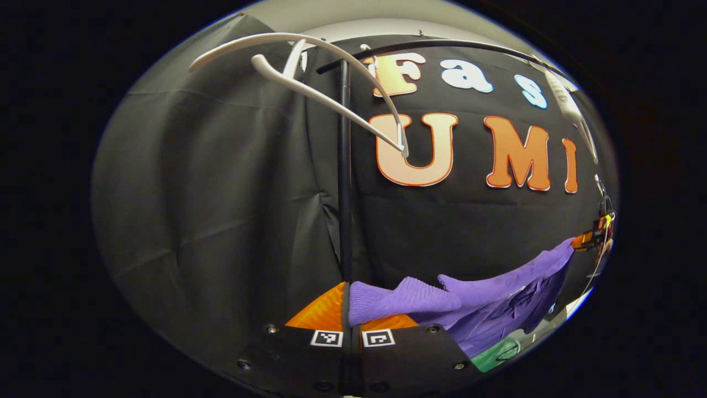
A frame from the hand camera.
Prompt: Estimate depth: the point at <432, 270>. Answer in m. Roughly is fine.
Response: about 0.70 meters

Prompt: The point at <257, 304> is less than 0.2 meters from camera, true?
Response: no

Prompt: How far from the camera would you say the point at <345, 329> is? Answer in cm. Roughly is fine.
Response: about 7 centimeters

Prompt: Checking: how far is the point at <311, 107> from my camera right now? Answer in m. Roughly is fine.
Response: about 0.65 meters

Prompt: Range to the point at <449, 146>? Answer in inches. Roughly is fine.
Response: about 21 inches

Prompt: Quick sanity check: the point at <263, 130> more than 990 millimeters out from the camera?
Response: no

